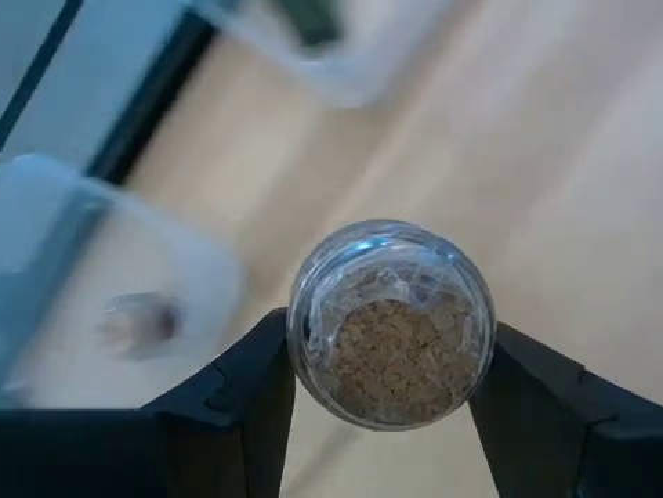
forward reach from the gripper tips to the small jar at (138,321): 5.4 inches
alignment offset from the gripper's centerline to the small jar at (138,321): left by 4.8 inches; down by 2.8 inches
